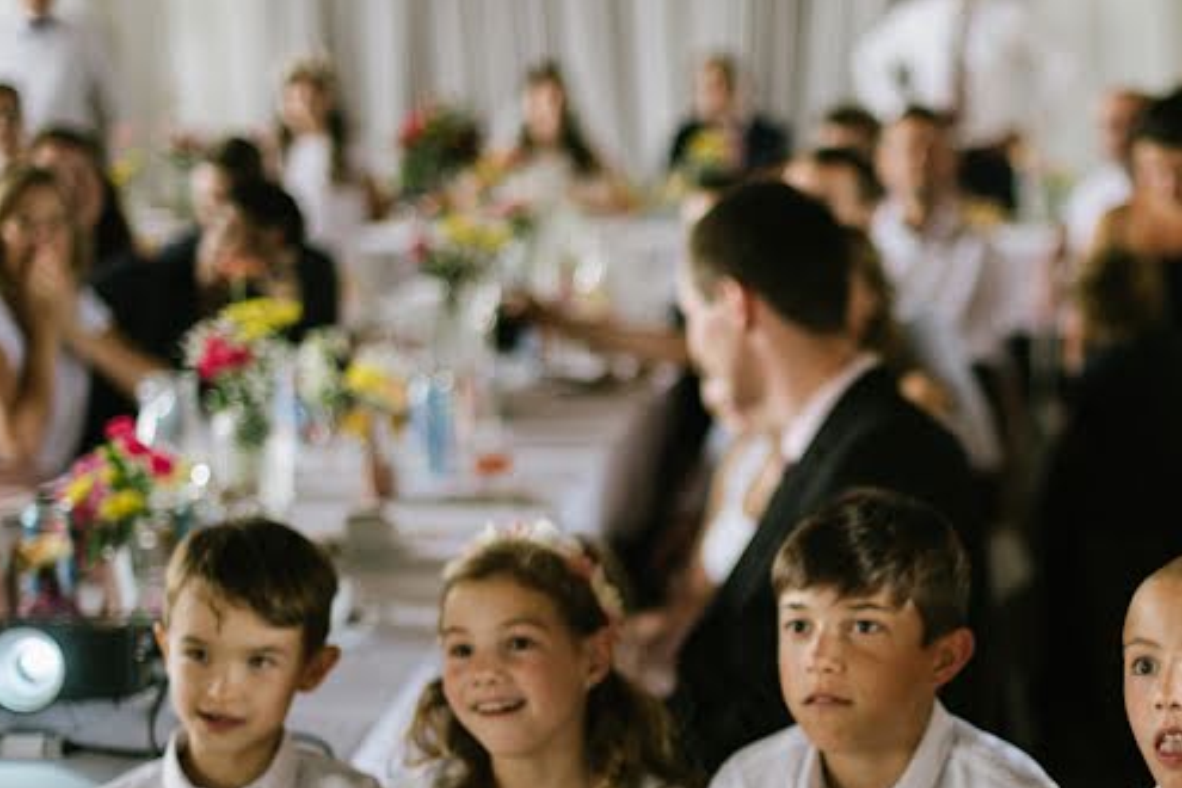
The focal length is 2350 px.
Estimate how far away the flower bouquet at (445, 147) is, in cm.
804.7
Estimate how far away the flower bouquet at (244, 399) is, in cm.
388.9
